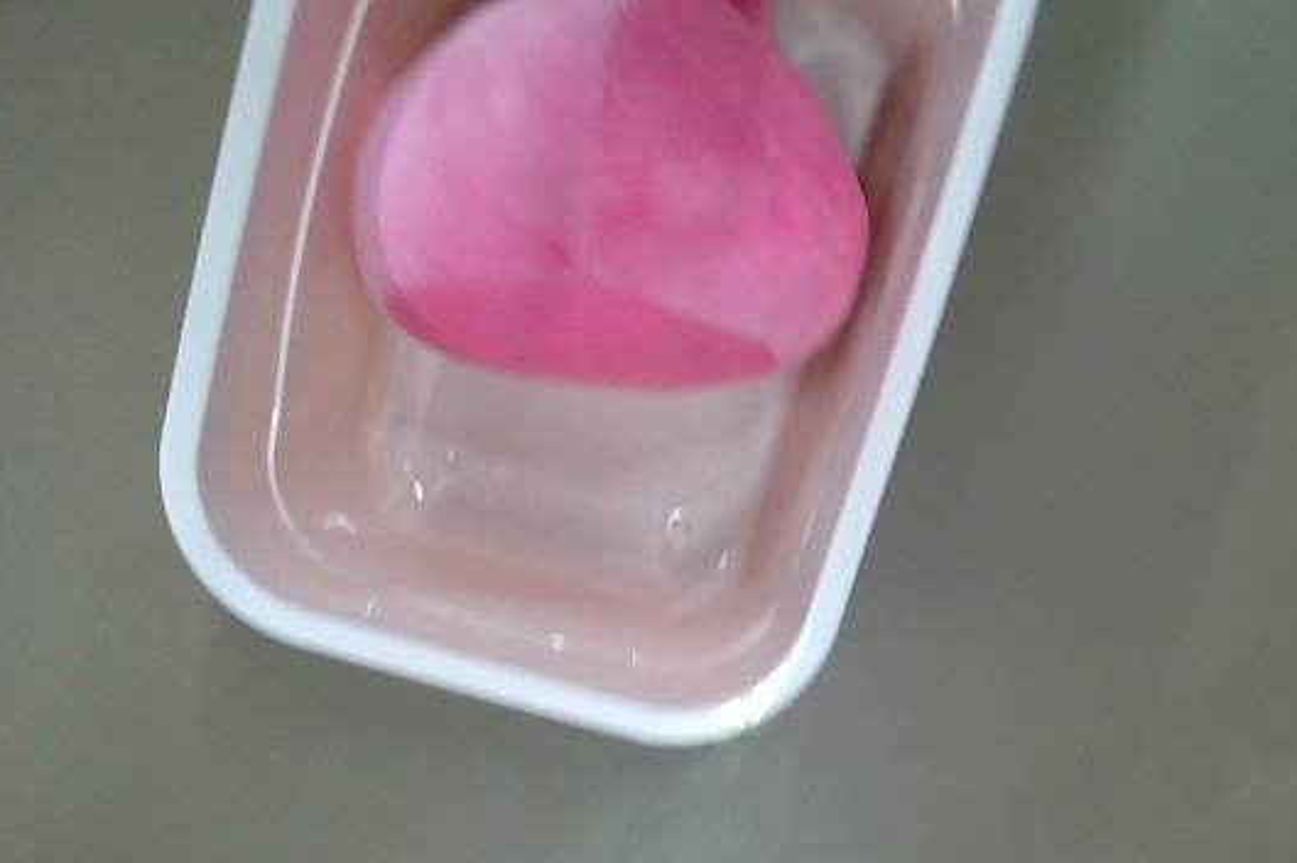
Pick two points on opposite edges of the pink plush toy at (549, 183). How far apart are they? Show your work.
True size ≈ 18.4 cm
Opposite edges: (359, 183), (856, 183)
Size in the image = 856 − 359 = 497 px
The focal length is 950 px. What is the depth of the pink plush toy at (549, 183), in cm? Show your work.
Depth = focal length × true size / size in the image = 950 × 18.4 / 497 = 35.2 cm
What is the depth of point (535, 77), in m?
0.319
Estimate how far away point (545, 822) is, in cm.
47.9
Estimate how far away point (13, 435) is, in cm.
43.4
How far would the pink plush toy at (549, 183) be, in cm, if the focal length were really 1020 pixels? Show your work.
Depth = focal length × true size / size in the image = 1020 × 18.4 / 497 = 37.8 cm
